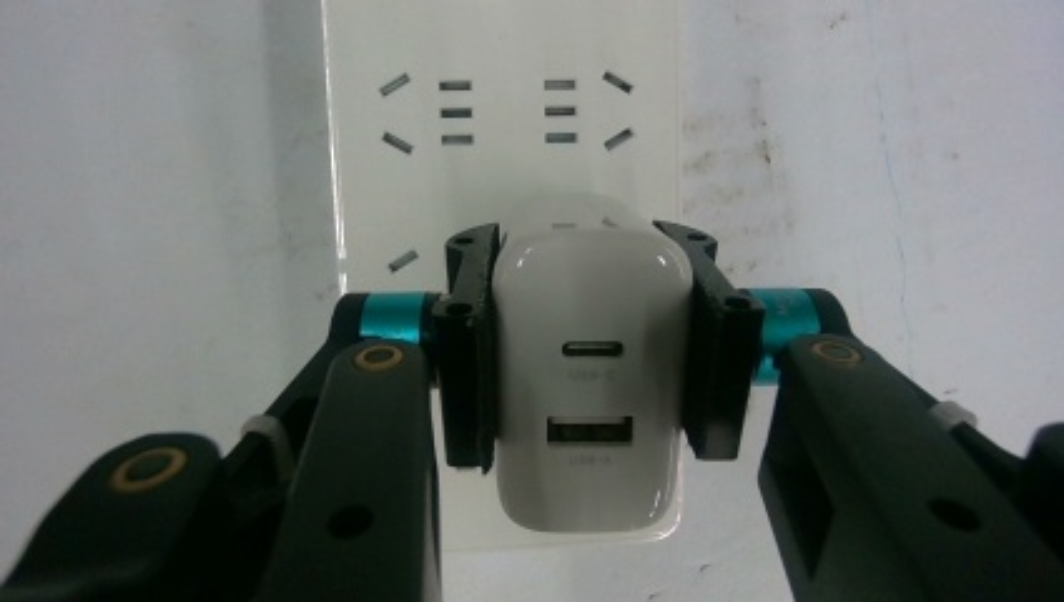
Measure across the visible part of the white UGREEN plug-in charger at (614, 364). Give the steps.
Real size ≈ 3.3 cm
Endpoints: (500, 364), (683, 364)
Size in pixels = 683 - 500 = 183 px
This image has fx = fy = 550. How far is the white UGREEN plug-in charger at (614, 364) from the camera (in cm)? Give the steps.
Distance = focal length * real size / size in pixels = 550 * 3.3 / 183 = 9.9 cm
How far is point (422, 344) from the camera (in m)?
0.091
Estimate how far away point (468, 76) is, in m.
0.129
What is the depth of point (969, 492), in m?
0.054
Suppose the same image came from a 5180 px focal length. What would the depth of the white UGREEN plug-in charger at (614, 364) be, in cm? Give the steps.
Distance = focal length * real size / size in pixels = 5180 * 3.3 / 183 = 93.4 cm
